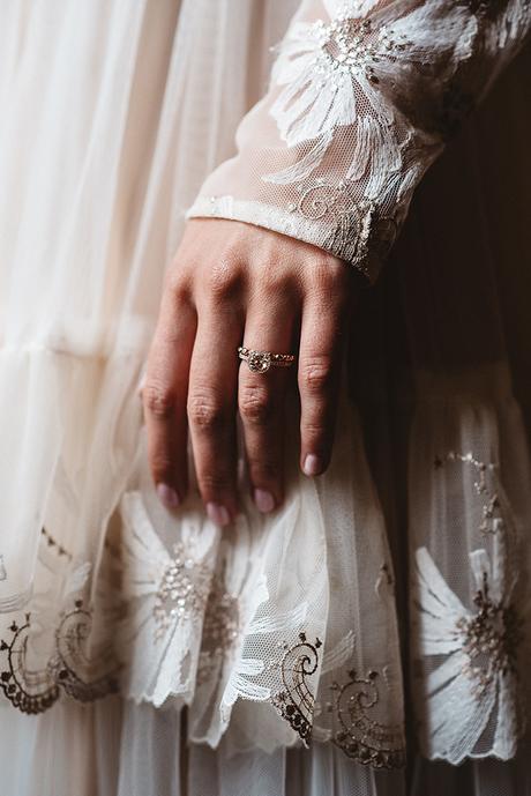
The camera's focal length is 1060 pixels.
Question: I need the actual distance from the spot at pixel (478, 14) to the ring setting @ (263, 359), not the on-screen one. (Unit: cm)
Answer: 14.6 centimeters or so.

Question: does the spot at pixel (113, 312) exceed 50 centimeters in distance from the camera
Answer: No

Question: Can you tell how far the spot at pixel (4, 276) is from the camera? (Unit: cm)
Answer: Close to 38.6 centimeters.

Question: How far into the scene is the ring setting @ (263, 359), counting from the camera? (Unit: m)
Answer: 0.361 meters, roughly.

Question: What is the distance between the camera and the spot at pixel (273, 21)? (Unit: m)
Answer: Maybe 0.410 meters.

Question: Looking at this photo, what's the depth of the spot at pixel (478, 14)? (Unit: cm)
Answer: The spot at pixel (478, 14) sits about 37.7 centimeters away.

